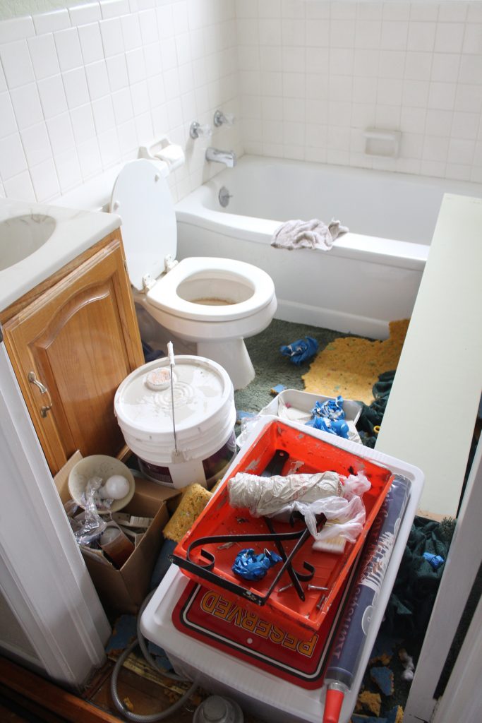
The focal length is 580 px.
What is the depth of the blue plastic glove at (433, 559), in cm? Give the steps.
Edge pixels: (425, 552), (440, 567)
Actual size ≈ 5.4 cm
Size in the image = √((440 − 425)² + (567 − 552)²) = 21 px
Distance = focal length × actual size / size in the image = 580 × 5.4 / 21 = 149.1 cm
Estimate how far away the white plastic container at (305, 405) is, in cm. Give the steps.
Edge pixels: (270, 401), (358, 418)
Actual size ≈ 31.8 cm
Size in the image = √((358 − 270)² + (418 − 401)²) = 90 px
Distance = focal length × actual size / size in the image = 580 × 31.8 / 90 = 204.9 cm
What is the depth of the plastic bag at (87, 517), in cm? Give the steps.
Edge pixels: (72, 500), (86, 545)
Actual size ≈ 11.6 cm
Size in the image = √((86 − 72)² + (545 − 500)²) = 47 px
Distance = focal length × actual size / size in the image = 580 × 11.6 / 47 = 143.1 cm
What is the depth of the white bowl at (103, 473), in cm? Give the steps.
Edge pixels: (67, 483), (135, 483)
Actual size ≈ 18.2 cm
Size in the image = 135 − 67 = 68 px
Distance = focal length × actual size / size in the image = 580 × 18.2 / 68 = 155.2 cm
